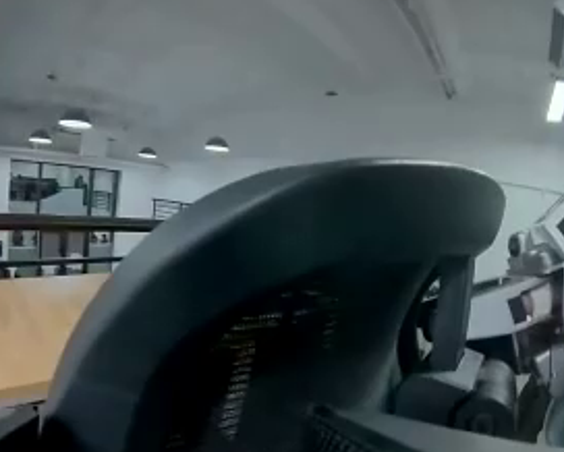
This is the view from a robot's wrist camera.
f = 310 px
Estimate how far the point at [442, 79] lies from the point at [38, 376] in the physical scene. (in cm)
My estimate is 559.1 centimetres.
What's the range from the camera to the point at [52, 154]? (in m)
Maybe 5.350 metres.
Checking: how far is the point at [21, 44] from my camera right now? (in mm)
3208 millimetres, roughly.
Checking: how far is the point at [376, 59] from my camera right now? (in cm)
Estimated at 438.9 centimetres.
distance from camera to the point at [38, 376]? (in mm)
Around 499 millimetres.
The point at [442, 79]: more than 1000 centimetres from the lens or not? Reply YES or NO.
NO
